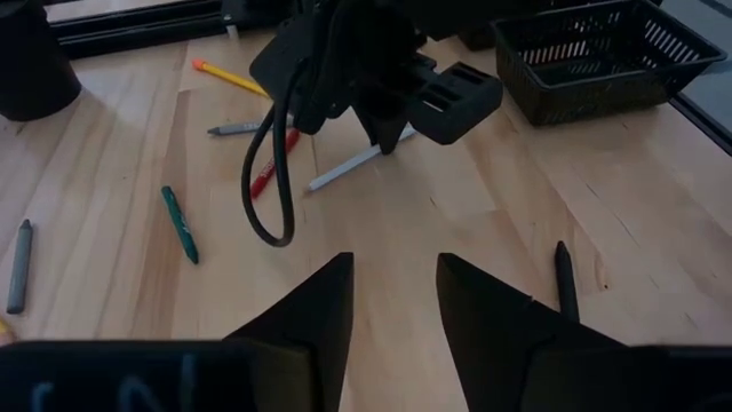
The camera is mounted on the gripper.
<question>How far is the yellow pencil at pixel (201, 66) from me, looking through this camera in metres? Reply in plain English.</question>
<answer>Roughly 0.433 m.</answer>
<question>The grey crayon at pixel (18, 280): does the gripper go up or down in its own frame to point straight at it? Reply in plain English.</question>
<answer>In the gripper's own frame, the vertical direction toward the grey crayon at pixel (18, 280) is down.</answer>
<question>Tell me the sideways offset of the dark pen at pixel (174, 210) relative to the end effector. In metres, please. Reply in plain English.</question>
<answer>0.169 m to the left, more or less.</answer>
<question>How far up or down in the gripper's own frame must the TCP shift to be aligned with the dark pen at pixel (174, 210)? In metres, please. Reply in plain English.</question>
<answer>The up/down offset of the dark pen at pixel (174, 210) from the tool axis, in the tool frame, is 0.048 m down.</answer>
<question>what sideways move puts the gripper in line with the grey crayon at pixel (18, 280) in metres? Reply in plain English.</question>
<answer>Approximately 0.270 m to the left.</answer>
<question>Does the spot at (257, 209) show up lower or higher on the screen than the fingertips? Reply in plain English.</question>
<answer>In the photo, the spot at (257, 209) appears higher than the fingertips.</answer>
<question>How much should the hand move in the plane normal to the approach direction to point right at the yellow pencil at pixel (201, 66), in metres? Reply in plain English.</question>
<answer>Shift 0.208 m to the left and 0.065 m up.</answer>
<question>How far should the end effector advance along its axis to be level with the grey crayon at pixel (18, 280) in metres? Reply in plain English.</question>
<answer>0.140 m forward.</answer>
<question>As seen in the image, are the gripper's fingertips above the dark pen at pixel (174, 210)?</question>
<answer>No.</answer>
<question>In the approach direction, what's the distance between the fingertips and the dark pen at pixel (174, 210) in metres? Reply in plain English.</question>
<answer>Looks like 0.185 m.</answer>
